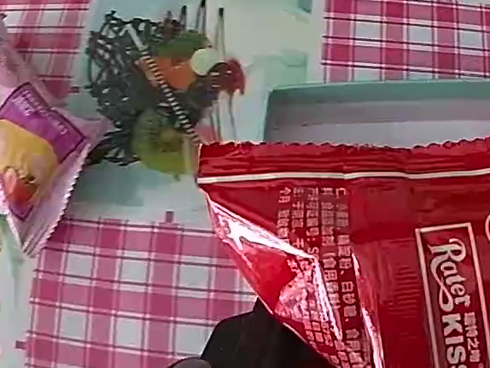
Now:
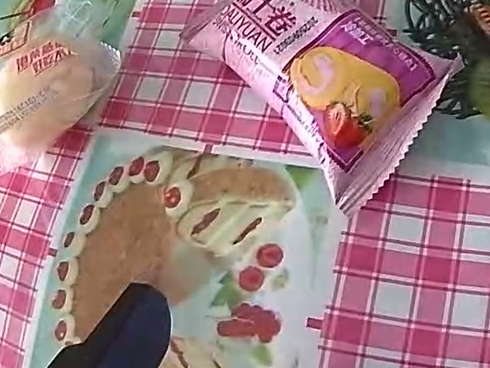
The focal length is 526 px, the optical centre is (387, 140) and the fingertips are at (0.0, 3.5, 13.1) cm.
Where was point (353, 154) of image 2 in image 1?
[26, 208]
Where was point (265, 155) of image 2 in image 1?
out of view
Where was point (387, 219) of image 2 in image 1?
[65, 257]
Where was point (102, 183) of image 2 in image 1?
out of view
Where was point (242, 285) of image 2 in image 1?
out of view
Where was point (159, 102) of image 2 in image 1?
out of view
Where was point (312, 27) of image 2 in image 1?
out of view
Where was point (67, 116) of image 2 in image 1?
out of view
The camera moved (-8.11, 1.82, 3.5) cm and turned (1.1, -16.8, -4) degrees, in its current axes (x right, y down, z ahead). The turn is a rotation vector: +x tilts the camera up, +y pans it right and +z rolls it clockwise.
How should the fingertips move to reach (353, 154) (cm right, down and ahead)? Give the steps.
In image 1: (26, 208)
Lens distortion: too large to triangulate
Depth ≈ 17.8 cm
Right of the camera = (x - centre x) * depth / focal length = (353 - 387) * 17.8 / 526 = -1.2 cm
Down from the camera = (y - centre y) * depth / focal length = (154 - 140) * 17.8 / 526 = 0.5 cm
From the fingertips = (right, down, depth) - fingertips = (-1.2, 0.5, 17.8) - (0.0, 3.5, 13.1) = (-1.2, -3.0, 4.7) cm
Between the fingers? no
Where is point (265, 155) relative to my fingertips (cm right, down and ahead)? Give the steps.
In image 1: out of view, so can't triangulate
Depth ≈ 20.4 cm
Right of the camera = (x - centre x) * depth / focal length = (265 - 387) * 20.4 / 526 = -4.7 cm
Down from the camera = (y - centre y) * depth / focal length = (155 - 140) * 20.4 / 526 = 0.6 cm
From the fingertips = (right, down, depth) - fingertips = (-4.7, 0.6, 20.4) - (0.0, 3.5, 13.1) = (-4.7, -2.9, 7.3) cm
Between the fingers? no
